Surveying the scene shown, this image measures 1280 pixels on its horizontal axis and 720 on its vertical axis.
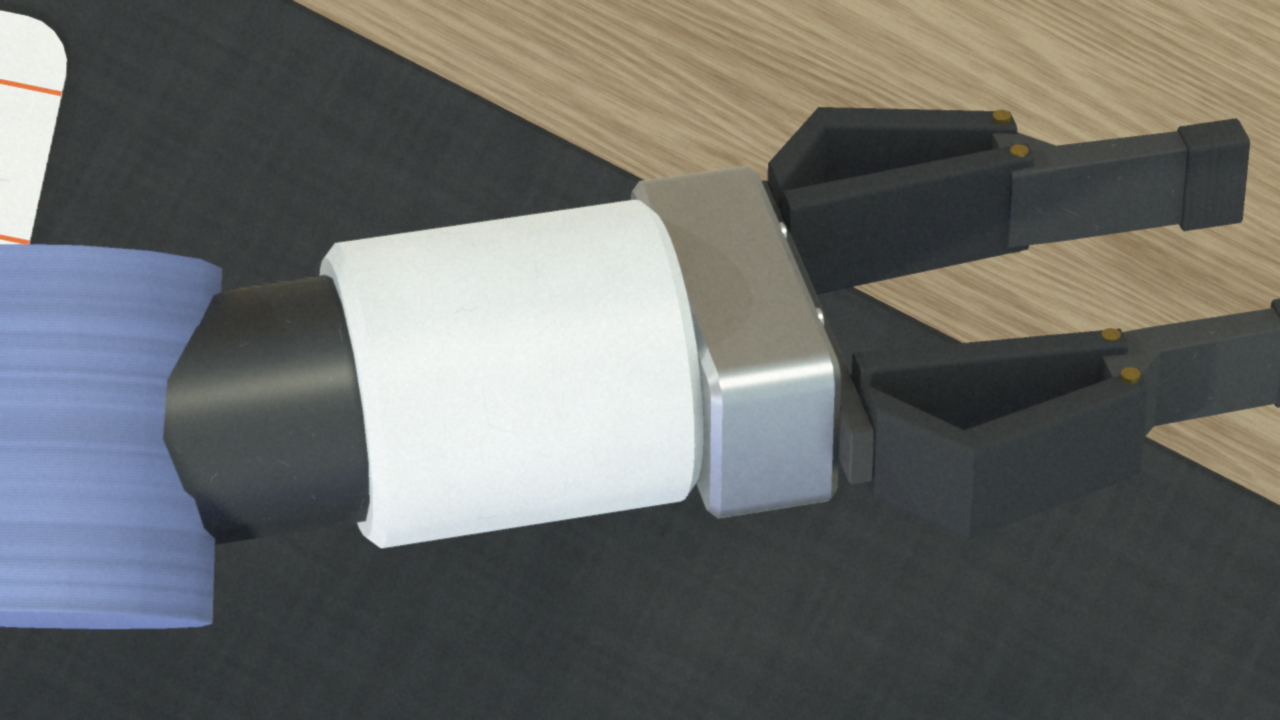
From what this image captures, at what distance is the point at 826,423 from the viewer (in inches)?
45.35

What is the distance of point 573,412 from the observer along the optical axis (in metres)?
1.143

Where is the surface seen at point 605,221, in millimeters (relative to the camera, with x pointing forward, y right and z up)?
(1162, -8, 33)

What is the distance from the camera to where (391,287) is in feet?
3.749

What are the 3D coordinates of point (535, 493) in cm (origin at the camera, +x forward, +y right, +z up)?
(115.3, -2.4, -3.1)

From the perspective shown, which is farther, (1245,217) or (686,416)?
(1245,217)

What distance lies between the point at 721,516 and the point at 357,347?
0.318 feet

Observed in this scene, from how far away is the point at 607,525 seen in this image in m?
1.391

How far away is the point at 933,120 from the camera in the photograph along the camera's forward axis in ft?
4.037

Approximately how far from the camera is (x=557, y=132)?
87.40 inches

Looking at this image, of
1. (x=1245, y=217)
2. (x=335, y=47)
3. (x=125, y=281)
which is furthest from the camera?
(x=1245, y=217)

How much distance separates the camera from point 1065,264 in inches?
87.43

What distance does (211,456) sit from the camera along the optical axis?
1.134 metres

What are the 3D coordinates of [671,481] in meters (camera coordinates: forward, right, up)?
(1.162, 0.007, -0.029)

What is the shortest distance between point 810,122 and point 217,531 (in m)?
0.190

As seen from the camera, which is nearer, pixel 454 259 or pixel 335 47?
pixel 454 259

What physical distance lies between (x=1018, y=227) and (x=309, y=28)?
264 millimetres

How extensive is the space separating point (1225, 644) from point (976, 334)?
0.829m

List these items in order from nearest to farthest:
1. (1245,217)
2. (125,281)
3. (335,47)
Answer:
(125,281), (335,47), (1245,217)

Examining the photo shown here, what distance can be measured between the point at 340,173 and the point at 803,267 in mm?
241

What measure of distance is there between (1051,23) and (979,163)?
1027mm

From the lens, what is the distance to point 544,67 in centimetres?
222.3

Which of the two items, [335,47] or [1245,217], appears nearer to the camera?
[335,47]
